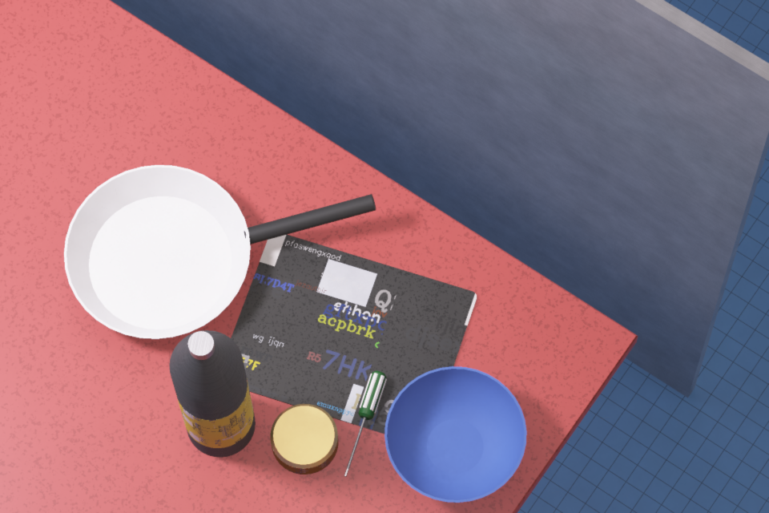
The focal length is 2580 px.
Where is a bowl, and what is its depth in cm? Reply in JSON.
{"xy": [455, 434], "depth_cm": 325.9}
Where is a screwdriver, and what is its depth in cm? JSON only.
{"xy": [369, 404], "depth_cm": 325.9}
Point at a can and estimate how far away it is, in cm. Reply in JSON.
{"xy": [304, 438], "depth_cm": 323.1}
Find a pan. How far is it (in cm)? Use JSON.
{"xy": [169, 248], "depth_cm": 336.0}
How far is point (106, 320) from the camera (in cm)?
329.2
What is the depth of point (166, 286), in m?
3.341
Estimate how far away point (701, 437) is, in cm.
420.0
